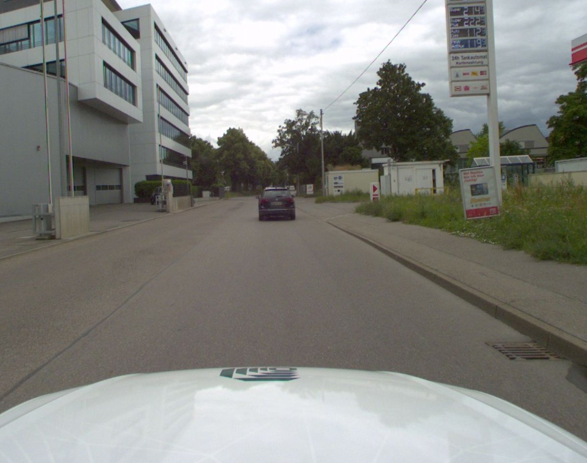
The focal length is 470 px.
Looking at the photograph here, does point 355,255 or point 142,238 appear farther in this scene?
point 142,238

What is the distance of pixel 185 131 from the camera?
7142 centimetres

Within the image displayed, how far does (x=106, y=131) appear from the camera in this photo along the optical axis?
39.6 m

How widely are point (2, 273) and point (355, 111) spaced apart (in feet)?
154

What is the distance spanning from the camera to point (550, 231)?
9.01 m

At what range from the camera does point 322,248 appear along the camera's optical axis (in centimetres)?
1185

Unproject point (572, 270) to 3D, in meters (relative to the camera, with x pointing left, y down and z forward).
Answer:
(-3.91, 0.51, 7.18)

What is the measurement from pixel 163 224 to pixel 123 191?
26455 millimetres

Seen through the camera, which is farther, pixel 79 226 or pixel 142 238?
pixel 79 226

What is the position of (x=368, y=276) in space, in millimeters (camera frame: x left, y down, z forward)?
(-1212, 726, 8147)

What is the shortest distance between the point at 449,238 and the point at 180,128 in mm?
61701

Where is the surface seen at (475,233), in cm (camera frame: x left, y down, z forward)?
(-410, 1, 1131)

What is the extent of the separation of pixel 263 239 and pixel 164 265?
468cm

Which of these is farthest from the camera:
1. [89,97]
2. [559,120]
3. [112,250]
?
[559,120]

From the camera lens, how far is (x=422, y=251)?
32.6 feet

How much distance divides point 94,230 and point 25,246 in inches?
188

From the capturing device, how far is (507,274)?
23.9 feet

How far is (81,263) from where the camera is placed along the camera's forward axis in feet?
33.2

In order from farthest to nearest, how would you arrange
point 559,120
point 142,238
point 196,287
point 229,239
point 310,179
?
point 310,179, point 559,120, point 142,238, point 229,239, point 196,287

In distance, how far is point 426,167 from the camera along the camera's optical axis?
42.9 metres

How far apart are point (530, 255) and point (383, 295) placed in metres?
3.16

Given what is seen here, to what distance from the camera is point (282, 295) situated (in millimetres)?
6916

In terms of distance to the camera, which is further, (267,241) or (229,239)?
(229,239)
